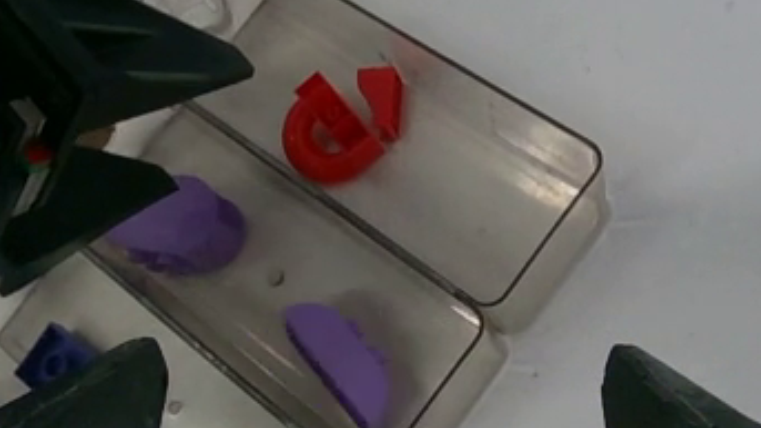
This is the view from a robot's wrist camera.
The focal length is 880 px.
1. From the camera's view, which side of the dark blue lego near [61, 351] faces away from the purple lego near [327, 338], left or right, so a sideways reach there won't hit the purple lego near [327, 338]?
Left
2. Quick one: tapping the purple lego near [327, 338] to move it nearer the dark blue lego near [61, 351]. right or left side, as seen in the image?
Right
